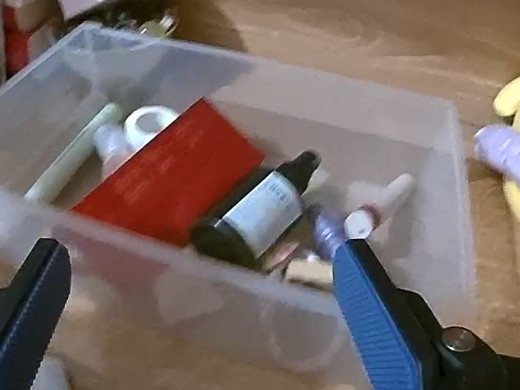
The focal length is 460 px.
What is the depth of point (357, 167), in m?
0.301
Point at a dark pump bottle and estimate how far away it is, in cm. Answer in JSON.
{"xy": [262, 204], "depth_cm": 23.2}
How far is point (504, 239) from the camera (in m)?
0.257
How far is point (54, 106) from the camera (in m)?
0.302
